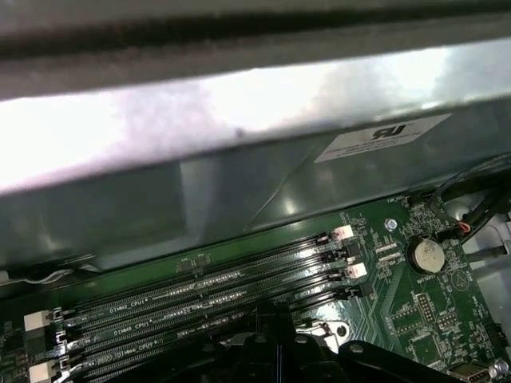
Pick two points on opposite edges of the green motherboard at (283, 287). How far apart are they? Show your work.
Physical span: about 25.0 cm
Edge pixels: (22, 296), (476, 282)
Span in the image = sqrt((476 - 22)^2 + (296 - 282)^2) = 454 px
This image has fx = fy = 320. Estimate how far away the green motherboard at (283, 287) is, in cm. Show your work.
Depth = focal length * physical span / span in the image = 320 * 25.0 / 454 = 17.6 cm
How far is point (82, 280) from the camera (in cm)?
15.2
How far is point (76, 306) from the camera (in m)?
0.15
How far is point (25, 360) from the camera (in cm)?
14.0
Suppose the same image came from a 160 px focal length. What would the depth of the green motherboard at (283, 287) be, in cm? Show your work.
Depth = focal length * physical span / span in the image = 160 * 25.0 / 454 = 8.8 cm
